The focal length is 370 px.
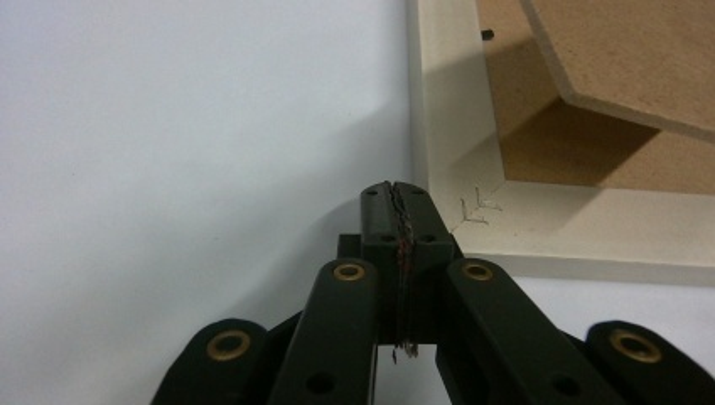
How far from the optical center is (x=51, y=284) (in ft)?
0.340

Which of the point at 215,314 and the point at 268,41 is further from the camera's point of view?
the point at 268,41

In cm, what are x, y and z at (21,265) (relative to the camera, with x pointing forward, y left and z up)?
(10.5, 9.7, -1.8)

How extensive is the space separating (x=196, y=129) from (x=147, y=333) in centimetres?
6.9

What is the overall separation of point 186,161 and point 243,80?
40mm

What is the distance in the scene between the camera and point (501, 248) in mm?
112

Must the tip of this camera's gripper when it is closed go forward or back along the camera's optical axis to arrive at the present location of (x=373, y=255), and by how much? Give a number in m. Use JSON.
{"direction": "back", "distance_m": 0.035}

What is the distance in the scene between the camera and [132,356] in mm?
97

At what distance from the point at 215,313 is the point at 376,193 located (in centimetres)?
5.7

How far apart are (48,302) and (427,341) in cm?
10.4

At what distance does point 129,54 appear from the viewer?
0.467ft

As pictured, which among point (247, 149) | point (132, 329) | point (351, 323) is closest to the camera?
point (351, 323)

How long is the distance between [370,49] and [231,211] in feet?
0.288

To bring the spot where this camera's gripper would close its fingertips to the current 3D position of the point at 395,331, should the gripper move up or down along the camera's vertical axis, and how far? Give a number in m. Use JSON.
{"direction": "down", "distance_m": 0.021}

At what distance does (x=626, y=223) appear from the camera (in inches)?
4.84

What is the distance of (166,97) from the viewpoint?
135 mm

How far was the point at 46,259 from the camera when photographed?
10.6 centimetres

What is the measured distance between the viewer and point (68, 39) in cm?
14.4

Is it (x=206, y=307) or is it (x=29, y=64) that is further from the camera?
(x=29, y=64)

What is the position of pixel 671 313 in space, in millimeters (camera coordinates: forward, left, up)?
(112, -97, -34)

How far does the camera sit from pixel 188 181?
0.394ft

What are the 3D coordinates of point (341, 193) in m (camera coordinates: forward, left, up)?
(0.122, 0.005, 0.003)

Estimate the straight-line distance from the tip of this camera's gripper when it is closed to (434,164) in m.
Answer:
0.025

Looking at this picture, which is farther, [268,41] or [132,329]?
[268,41]

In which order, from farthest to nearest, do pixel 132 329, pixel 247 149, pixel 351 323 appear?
pixel 247 149
pixel 132 329
pixel 351 323

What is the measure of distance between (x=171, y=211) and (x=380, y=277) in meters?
0.075

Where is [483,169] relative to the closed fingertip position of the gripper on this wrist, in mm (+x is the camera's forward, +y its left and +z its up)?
(16, -35, 19)
